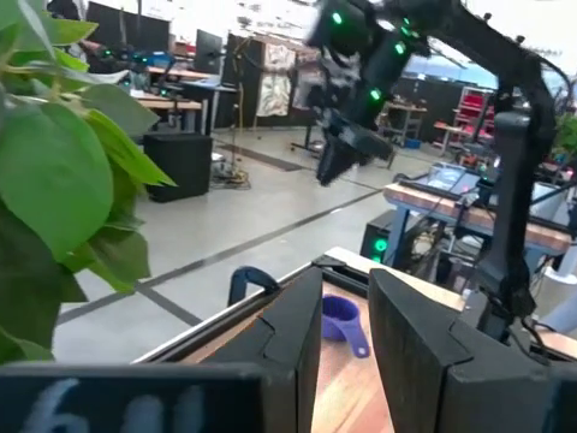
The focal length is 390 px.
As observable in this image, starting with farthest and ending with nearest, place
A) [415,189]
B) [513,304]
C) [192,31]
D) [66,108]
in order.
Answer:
1. [192,31]
2. [415,189]
3. [513,304]
4. [66,108]

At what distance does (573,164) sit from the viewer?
1561 mm

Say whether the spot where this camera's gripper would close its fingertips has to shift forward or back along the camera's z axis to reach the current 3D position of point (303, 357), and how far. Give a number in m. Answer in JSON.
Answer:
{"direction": "back", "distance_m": 0.048}

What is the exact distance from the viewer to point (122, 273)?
0.15 m

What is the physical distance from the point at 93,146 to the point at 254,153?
20.007 feet

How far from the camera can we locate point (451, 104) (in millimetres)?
4909

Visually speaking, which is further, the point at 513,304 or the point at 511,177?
the point at 513,304

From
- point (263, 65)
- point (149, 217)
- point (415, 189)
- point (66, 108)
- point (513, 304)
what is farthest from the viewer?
point (263, 65)

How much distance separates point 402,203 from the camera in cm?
183.7

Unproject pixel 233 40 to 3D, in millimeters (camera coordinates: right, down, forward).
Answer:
(-686, -2233, 4993)

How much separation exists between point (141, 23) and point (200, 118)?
3.472 ft

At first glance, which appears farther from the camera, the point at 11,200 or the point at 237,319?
the point at 237,319

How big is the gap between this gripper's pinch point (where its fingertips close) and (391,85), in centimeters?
42.2

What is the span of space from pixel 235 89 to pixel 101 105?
4784mm

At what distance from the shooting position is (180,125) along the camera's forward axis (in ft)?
14.15

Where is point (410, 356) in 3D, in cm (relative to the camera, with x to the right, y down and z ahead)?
(2.3, 2.6, 7.1)

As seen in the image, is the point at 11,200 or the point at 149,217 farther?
the point at 149,217

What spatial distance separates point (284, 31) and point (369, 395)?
217.33 inches

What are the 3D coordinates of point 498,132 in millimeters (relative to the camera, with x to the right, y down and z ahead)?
(324, -129, 579)

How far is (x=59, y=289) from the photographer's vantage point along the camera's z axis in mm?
115

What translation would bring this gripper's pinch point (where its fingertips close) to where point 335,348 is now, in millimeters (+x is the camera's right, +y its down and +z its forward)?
(61, 194, 518)

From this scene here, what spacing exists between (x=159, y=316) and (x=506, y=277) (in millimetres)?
1828

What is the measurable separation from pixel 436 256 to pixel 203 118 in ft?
9.86

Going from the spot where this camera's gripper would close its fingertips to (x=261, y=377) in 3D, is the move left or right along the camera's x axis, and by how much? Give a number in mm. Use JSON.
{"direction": "left", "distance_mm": 20}

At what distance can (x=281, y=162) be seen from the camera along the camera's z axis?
19.405 ft

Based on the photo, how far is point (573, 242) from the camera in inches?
57.67

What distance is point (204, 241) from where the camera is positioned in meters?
3.06
